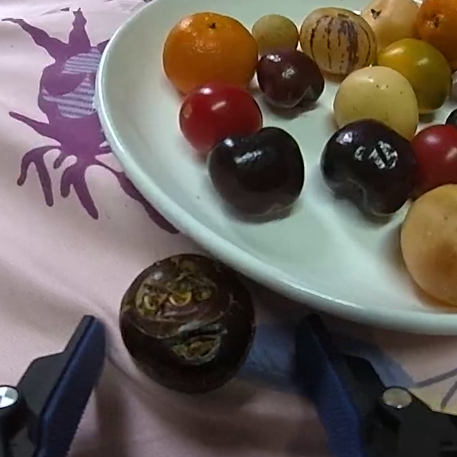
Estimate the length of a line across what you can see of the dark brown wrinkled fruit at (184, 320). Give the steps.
True span ≈ 4.0 cm
Edge pixels: (130, 285), (245, 360)
Apparent span = √((245 - 130)² + (360 - 285)²) = 137 px
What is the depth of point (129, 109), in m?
0.15
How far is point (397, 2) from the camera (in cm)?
18.0
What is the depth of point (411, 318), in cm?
8.6
